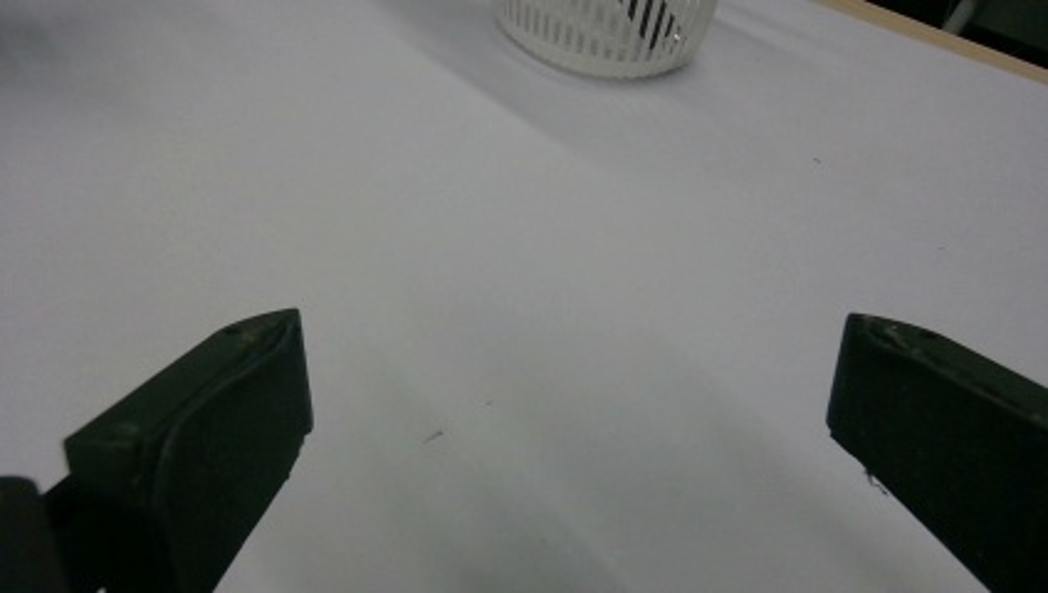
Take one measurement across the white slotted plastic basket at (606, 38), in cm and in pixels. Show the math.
Actual span ≈ 9.6 cm
Opposite edges: (517, 39), (700, 39)
Span in the image = 700 − 517 = 183 px
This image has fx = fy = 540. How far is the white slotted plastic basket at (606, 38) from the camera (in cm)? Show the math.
Distance from the camera = focal length × actual span / span in the image = 540 × 9.6 / 183 = 28.3 cm
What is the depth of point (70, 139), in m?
0.231
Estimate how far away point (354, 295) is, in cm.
18.7
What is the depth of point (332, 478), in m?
0.147
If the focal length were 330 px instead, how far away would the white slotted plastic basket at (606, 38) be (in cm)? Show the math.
Distance from the camera = focal length × actual span / span in the image = 330 × 9.6 / 183 = 17.3 cm
